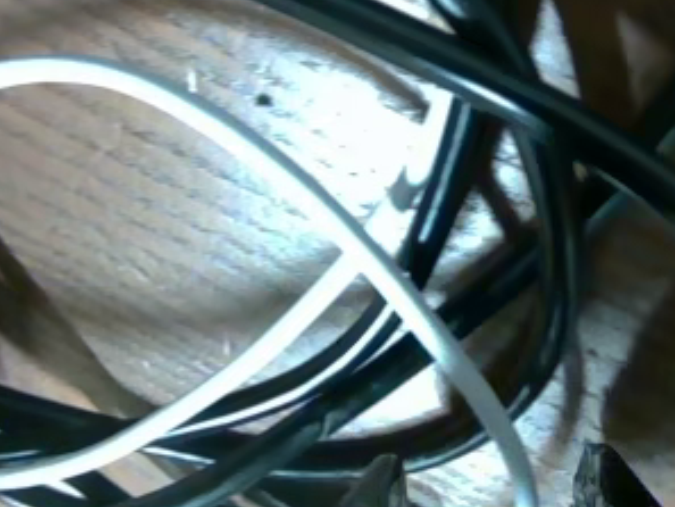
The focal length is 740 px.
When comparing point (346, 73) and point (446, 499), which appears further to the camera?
point (446, 499)

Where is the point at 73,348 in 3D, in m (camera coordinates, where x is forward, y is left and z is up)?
(0.131, 0.042, -0.016)

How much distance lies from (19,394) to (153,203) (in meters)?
0.043

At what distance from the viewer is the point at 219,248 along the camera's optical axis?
105 millimetres

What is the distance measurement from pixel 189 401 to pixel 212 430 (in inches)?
0.70

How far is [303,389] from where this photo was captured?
3.87 inches

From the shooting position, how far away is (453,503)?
0.373ft

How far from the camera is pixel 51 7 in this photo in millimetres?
95

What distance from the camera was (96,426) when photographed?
118mm

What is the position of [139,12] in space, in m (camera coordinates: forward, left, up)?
(0.090, 0.022, 0.028)

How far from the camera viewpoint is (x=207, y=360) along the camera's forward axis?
4.68 inches

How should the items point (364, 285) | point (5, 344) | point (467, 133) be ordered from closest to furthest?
point (467, 133)
point (364, 285)
point (5, 344)

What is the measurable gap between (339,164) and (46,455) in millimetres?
63

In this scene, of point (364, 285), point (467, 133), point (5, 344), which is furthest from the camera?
point (5, 344)

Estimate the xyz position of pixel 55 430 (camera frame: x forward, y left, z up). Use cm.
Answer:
(12.0, 4.1, -2.7)

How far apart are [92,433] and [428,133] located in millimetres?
71

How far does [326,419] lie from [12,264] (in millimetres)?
60

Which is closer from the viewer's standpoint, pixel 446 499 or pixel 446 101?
pixel 446 101

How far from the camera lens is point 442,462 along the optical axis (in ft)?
0.339

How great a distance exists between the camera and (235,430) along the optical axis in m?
0.112

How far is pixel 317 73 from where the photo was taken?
8.4cm

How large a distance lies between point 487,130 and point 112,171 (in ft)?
0.175
